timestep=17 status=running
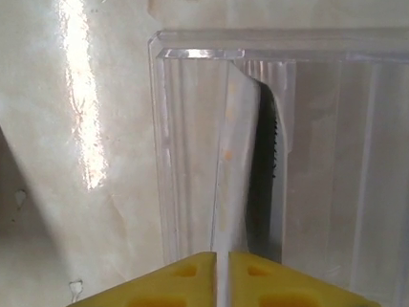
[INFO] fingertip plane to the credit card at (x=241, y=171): 3cm.
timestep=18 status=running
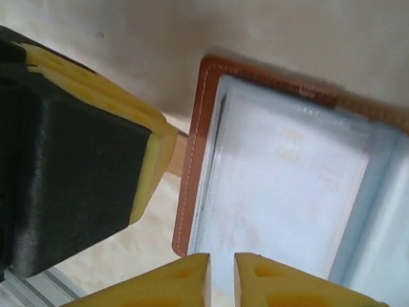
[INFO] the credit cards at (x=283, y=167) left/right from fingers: 2cm right.
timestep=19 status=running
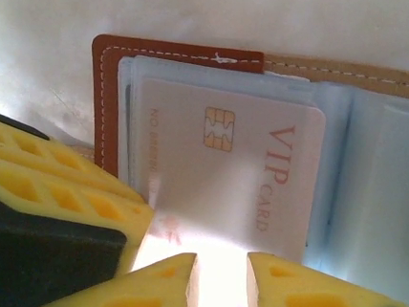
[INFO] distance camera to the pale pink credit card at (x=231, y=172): 10cm.
